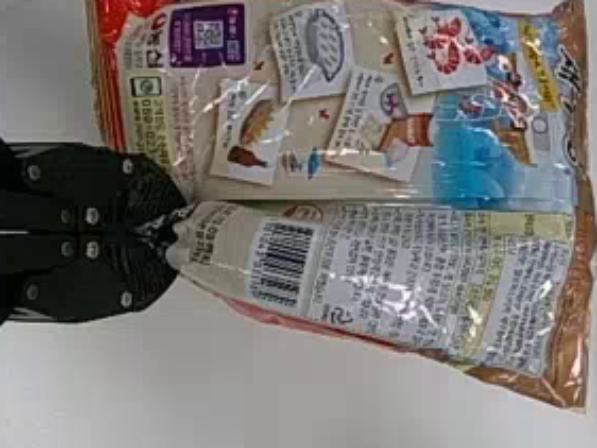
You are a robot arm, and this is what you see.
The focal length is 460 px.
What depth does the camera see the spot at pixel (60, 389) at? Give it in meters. 0.264 meters
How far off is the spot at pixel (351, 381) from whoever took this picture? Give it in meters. 0.321 meters
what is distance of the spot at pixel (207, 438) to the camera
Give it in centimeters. 29.0 centimeters
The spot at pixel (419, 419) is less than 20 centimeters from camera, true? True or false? false
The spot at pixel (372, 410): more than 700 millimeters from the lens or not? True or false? false
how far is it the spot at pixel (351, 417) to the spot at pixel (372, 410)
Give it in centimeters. 1.7 centimeters
